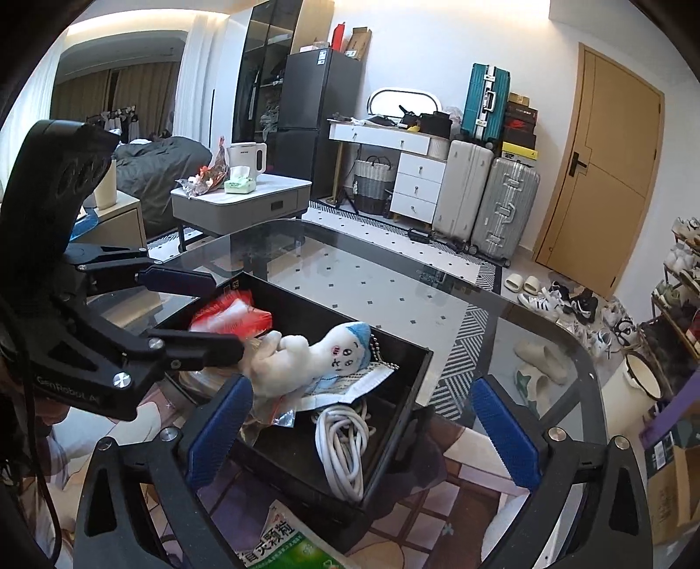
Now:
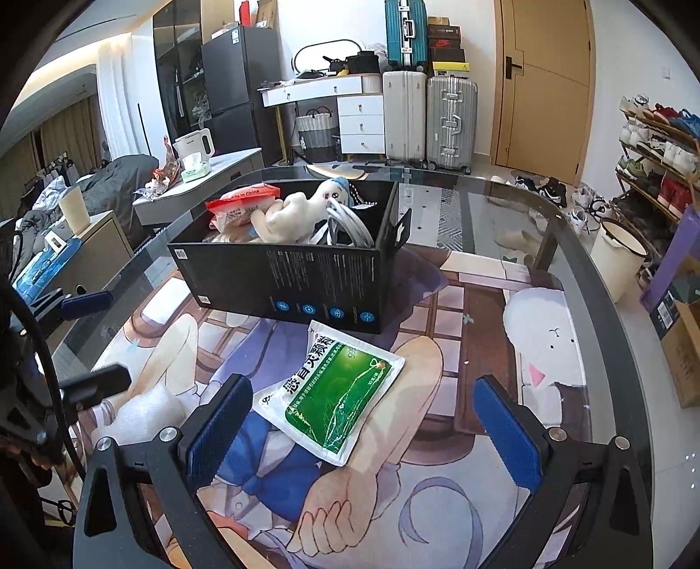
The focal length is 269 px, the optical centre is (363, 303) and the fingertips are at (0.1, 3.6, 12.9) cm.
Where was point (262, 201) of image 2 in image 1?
[255, 333]
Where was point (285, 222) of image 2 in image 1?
[274, 378]
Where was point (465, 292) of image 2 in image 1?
[459, 494]
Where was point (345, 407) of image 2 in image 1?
out of view
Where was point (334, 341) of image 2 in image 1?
[293, 530]
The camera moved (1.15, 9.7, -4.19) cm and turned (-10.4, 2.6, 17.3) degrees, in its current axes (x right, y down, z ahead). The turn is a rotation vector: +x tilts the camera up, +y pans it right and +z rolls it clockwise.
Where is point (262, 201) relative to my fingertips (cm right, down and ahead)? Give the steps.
Same point in image 1: (255, 333)
Lens distortion: too large to triangulate
Estimated depth ≈ 20.2 cm
Right of the camera ≈ -8.4 cm
Down from the camera ≈ -8.4 cm
From the fingertips = (right, down, depth) - fingertips = (-8.4, -8.4, 20.2) - (0.1, 3.6, 12.9) = (-8.5, -12.0, 7.3) cm
Between the fingers? no
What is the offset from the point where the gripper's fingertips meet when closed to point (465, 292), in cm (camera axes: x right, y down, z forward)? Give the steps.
Same point in image 1: (459, 494)
Lens distortion: too large to triangulate
Estimated depth ≈ 22.4 cm
Right of the camera ≈ 9.0 cm
Down from the camera ≈ -0.9 cm
From the fingertips = (right, down, depth) - fingertips = (9.0, -0.9, 22.4) - (0.1, 3.6, 12.9) = (8.9, -4.5, 9.5) cm
Between the fingers? no
